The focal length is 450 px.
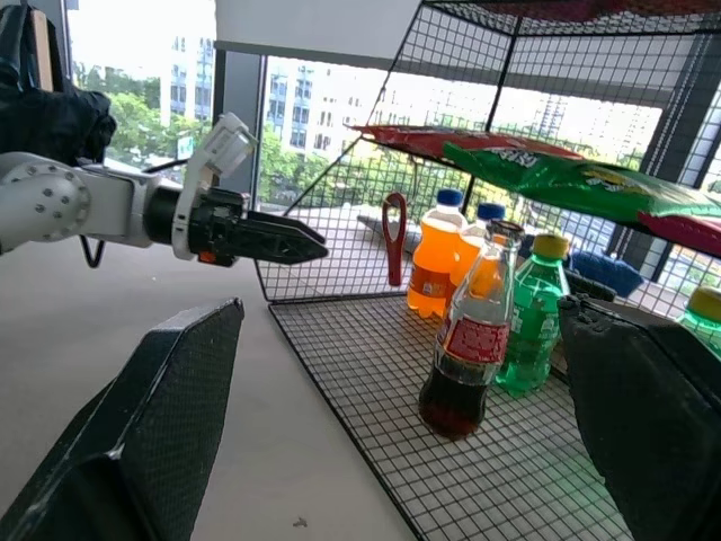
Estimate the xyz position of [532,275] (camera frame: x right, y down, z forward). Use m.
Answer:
(0.156, 0.005, 0.391)

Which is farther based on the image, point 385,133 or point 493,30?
point 493,30

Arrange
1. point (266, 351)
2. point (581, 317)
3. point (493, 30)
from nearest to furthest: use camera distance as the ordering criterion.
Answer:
point (581, 317)
point (266, 351)
point (493, 30)

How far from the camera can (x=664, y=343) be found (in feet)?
0.23

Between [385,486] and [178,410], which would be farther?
[385,486]

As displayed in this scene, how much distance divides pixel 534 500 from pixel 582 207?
21.0 centimetres

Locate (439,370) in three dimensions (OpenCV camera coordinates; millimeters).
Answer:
(67, 80, 354)

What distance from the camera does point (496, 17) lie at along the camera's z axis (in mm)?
595

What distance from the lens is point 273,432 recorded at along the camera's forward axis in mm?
332

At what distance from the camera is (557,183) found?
251mm

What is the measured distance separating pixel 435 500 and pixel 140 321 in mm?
321

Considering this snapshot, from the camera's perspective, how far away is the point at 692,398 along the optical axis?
2.42 inches

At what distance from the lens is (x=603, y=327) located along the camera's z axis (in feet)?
0.27

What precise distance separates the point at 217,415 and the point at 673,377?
0.255 ft

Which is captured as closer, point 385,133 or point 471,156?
point 471,156

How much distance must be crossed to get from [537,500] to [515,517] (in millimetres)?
28

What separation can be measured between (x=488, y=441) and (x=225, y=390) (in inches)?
12.75

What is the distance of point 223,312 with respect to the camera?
9.3 cm

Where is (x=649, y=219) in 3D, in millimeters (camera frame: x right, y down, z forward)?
(142, -24, 213)

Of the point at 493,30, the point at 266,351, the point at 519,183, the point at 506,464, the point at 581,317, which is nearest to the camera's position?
the point at 581,317

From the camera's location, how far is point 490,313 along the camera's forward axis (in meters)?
0.33

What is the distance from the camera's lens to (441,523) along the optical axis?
28.1cm
